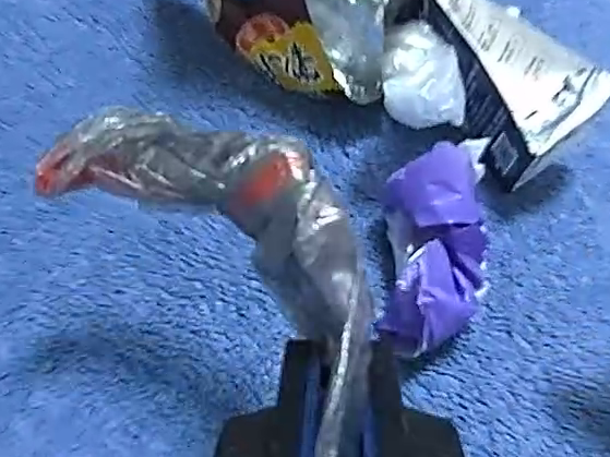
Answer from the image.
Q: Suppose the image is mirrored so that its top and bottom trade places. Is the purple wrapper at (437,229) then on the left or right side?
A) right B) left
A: A) right
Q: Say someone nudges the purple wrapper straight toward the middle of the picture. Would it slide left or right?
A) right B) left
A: B) left
